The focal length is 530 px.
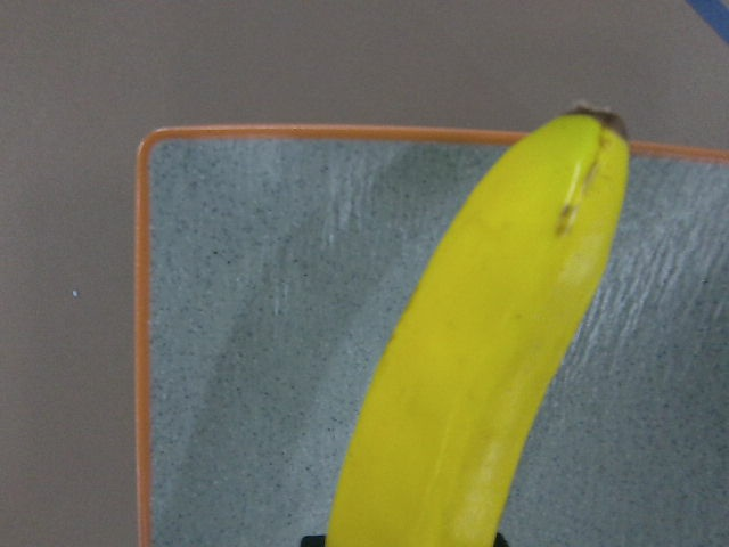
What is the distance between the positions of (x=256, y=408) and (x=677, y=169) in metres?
0.161

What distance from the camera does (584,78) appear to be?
21.7 centimetres

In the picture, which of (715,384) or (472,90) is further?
(472,90)

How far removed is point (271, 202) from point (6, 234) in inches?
4.99

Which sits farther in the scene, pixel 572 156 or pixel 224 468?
pixel 224 468

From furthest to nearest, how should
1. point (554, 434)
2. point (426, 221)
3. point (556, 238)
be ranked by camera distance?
point (554, 434)
point (426, 221)
point (556, 238)

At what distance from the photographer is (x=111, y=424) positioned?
0.228 m

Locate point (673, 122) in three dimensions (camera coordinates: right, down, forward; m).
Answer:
(0.130, -0.065, 0.222)

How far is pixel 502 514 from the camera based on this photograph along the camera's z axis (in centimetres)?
20.6

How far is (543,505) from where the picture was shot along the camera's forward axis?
0.673 feet

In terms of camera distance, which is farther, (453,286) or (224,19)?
(224,19)

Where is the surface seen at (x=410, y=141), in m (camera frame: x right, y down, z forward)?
(0.014, -0.041, 0.162)

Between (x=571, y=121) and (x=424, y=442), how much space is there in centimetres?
8.4

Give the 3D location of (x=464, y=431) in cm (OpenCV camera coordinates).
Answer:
(2.1, 3.3, 11.4)

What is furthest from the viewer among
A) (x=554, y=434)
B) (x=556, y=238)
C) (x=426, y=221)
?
(x=554, y=434)

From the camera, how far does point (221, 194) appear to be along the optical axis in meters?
0.160

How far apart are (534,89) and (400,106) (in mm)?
56

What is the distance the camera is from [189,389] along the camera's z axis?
175mm

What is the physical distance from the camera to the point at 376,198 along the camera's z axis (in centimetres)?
17.1

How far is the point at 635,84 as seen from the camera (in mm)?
219

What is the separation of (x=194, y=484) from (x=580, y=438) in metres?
0.144

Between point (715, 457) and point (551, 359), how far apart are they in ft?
0.385

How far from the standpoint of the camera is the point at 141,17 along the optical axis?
20.5cm
